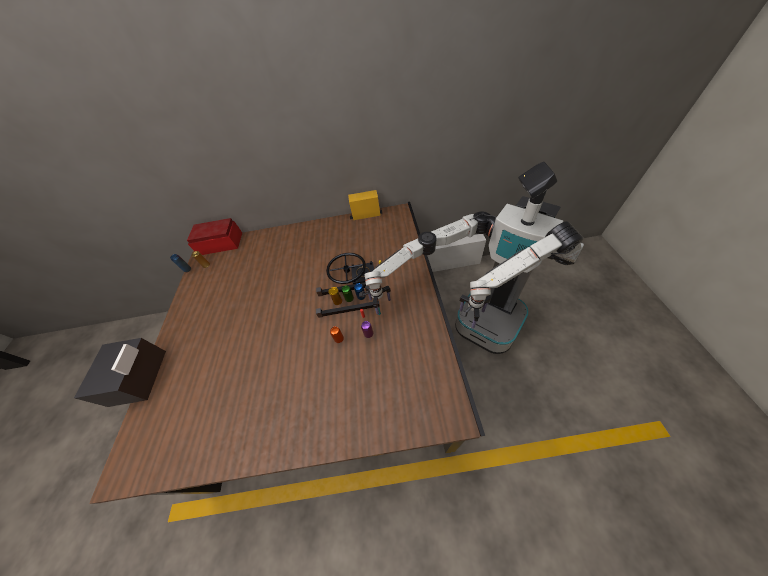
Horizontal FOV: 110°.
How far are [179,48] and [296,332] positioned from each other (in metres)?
1.62

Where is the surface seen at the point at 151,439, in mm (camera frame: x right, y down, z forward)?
(-1206, 786, 1407)

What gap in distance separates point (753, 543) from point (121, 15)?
4.34m

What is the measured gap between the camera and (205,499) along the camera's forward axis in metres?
1.95

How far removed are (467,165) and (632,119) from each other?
4.045ft

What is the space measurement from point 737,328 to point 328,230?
313.0cm

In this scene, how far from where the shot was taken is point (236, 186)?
2.02 meters

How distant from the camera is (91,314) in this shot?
291.8cm

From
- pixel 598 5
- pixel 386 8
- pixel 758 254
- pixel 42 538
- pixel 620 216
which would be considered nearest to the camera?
pixel 386 8

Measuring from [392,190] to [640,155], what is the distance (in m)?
2.10

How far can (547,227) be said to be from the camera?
143.0 centimetres

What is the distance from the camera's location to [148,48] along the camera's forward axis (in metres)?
1.38

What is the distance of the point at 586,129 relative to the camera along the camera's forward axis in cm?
203.2

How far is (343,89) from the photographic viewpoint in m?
1.63

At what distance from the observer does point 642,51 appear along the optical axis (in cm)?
168.4

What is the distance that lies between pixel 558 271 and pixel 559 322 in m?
0.62

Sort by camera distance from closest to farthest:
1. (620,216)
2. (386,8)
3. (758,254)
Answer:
(386,8)
(758,254)
(620,216)

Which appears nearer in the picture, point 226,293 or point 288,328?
point 288,328

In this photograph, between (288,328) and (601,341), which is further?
(601,341)

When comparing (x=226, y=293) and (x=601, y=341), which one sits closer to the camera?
(x=226, y=293)

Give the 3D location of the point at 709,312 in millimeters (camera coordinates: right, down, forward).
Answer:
(2548, 192, 2123)

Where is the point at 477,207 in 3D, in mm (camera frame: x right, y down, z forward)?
(853, -735, 2476)

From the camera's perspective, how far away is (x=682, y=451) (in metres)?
1.82
